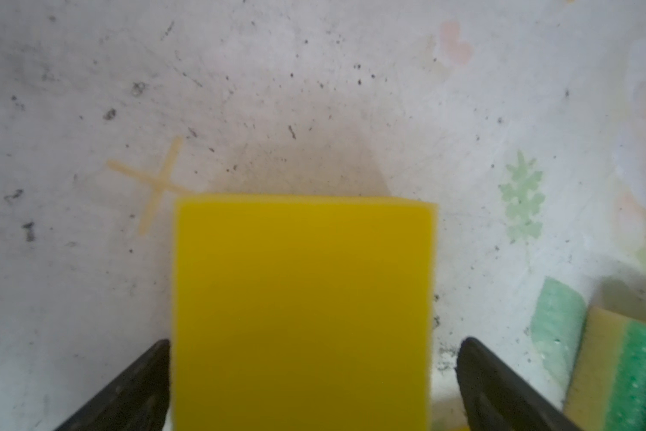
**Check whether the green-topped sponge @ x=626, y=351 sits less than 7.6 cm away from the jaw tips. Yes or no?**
No

